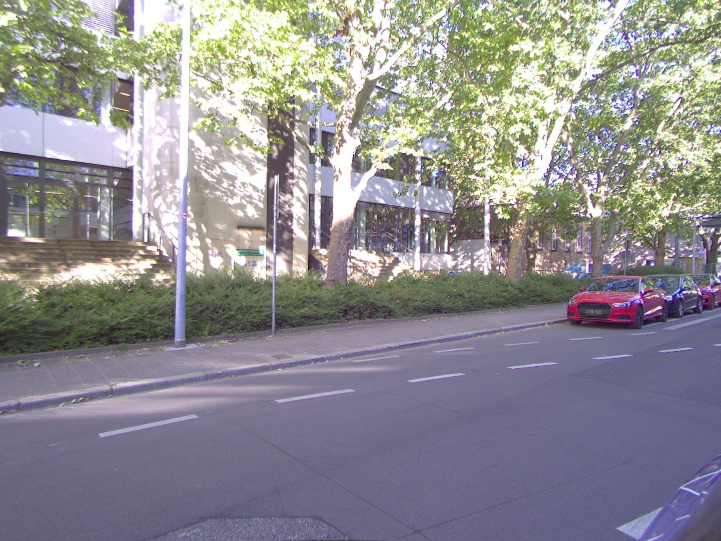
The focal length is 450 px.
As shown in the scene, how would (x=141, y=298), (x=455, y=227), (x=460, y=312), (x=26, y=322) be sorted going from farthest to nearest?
(x=455, y=227), (x=460, y=312), (x=141, y=298), (x=26, y=322)

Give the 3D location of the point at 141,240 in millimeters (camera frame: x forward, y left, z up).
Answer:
(15711, 7916, 1033)

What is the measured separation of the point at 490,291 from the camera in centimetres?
1570

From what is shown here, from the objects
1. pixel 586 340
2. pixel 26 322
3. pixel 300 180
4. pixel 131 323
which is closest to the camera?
pixel 26 322

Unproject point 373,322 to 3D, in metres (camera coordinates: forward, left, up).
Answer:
(11.28, -0.32, -1.26)

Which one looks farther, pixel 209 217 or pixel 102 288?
pixel 209 217

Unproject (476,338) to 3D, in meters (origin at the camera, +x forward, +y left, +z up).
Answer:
(10.23, -2.60, -1.48)

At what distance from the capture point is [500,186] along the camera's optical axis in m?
15.4

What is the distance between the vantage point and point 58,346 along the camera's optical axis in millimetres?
6850

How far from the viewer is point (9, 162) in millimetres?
18176

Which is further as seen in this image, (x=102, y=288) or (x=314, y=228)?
(x=314, y=228)

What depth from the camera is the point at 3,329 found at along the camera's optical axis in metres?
6.22

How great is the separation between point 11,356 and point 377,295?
26.5ft

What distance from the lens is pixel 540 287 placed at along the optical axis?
1742cm

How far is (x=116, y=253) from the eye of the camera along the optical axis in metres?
14.2

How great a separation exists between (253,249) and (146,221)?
4159 millimetres

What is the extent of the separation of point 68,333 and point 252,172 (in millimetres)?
11811

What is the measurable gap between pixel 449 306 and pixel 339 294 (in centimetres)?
427

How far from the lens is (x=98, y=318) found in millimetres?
7216

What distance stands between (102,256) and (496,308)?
42.7ft

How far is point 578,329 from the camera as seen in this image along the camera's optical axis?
1199 centimetres

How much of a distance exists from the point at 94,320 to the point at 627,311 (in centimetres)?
1255
